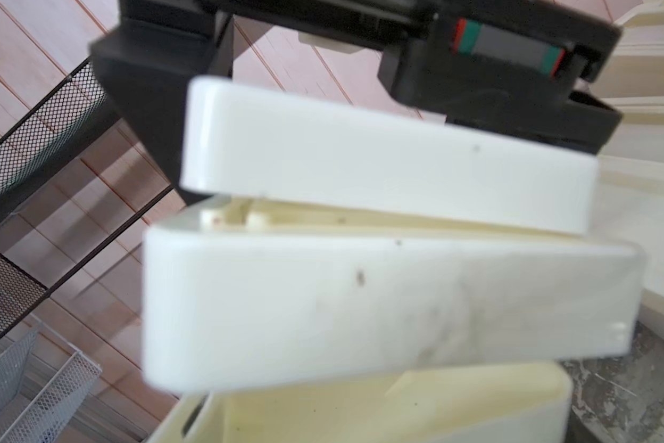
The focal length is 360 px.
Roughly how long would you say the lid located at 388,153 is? The estimate for the length of the lid located at 388,153 is 0.067 metres.
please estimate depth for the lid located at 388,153 The camera is separated from the lid located at 388,153 by 0.053 metres.
